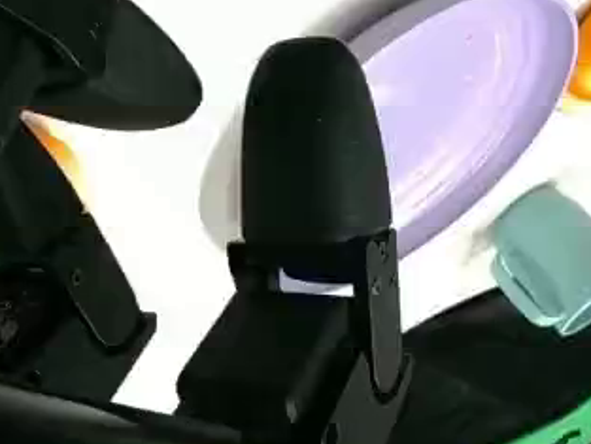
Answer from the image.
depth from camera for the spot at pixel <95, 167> 27.5 cm
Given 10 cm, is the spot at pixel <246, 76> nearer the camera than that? no
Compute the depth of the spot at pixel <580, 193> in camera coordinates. 62.6 cm
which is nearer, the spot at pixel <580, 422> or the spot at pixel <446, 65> the spot at pixel <446, 65>
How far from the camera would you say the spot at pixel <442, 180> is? 43.1 cm
